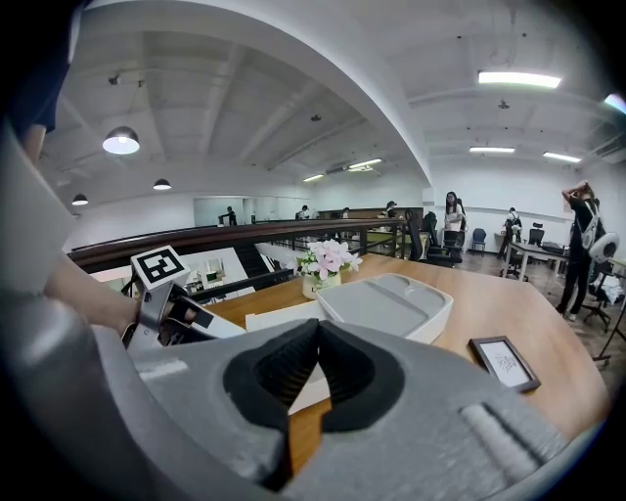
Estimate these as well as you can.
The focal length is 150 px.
For this image, determine the depth of the spot at pixel (x=294, y=248).
~14.4 feet
So how far is the spot at pixel (x=334, y=187) from the spot at pixel (x=240, y=234)?
~19.2 feet
Guess how far the box located at (x=387, y=304) is from the lens.
~0.9 feet
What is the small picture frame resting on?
The small picture frame is resting on the wooden table.
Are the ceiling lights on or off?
The ceiling lights are on.
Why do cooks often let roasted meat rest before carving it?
Resting helps the meat hold on to its juices when it is cut.
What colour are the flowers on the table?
Pale pink
Distance of the box located at (x=387, y=304) relative to the spot at pixel (x=348, y=113)?
~13.0 feet
